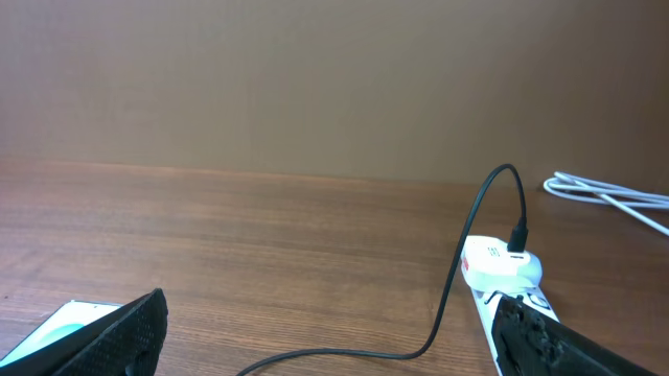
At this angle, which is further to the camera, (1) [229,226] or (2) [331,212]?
(2) [331,212]

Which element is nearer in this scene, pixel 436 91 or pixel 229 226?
pixel 229 226

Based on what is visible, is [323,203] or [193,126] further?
[193,126]

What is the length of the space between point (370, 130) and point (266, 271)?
0.323 m

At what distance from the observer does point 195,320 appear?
1.072 feet

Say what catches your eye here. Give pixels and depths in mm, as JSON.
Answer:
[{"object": "socket", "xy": [502, 265], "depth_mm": 324}]

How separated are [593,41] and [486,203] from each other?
289 mm

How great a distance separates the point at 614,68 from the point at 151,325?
2.256ft

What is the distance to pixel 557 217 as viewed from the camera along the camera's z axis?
0.521 meters

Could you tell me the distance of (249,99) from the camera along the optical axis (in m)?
0.603

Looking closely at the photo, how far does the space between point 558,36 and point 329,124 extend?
0.380 m

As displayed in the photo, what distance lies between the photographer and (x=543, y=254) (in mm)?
436

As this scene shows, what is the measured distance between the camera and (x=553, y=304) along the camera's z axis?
355mm

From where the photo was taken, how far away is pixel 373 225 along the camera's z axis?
0.491 m

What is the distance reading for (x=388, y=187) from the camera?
23.88 inches

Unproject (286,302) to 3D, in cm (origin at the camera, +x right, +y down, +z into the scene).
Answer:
(-4.6, 11.9, 35.0)

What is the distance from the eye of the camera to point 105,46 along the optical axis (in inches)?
23.23

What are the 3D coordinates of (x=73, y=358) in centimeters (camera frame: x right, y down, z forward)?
(-4.7, 3.1, 6.1)
